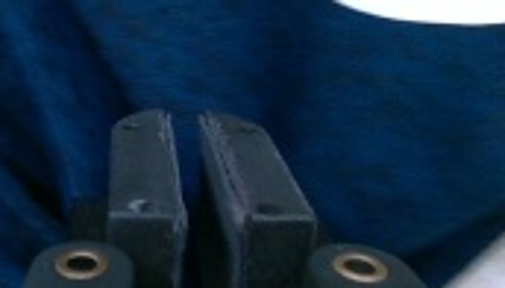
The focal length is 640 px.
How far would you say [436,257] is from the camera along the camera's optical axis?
137 mm

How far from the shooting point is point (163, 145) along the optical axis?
0.09 metres

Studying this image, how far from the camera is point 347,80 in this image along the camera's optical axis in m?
0.13

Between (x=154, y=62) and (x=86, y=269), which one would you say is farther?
(x=154, y=62)

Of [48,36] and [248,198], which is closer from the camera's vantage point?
[248,198]

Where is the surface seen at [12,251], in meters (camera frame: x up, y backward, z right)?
(-0.018, -0.099, -0.039)

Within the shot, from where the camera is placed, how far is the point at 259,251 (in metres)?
0.07

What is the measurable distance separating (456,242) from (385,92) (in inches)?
1.26

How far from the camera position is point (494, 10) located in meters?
0.14

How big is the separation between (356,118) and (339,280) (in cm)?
6.0

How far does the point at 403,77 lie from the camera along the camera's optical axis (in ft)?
0.42

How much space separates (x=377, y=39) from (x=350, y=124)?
0.79 inches

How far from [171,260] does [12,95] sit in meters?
0.06

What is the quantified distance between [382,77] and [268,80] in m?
0.02

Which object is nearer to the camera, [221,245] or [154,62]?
[221,245]

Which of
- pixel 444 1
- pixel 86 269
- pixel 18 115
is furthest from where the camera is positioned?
pixel 444 1

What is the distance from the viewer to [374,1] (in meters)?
0.14

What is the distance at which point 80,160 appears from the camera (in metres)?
0.10

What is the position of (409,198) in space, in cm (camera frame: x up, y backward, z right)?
(-0.9, -12.0, 2.6)

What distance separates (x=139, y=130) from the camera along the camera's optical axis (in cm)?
9.2

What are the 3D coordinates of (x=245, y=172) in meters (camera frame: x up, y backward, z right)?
(-0.004, -0.083, -0.001)

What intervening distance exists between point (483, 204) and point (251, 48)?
0.162 feet

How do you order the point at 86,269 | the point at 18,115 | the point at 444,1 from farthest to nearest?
the point at 444,1 > the point at 18,115 > the point at 86,269
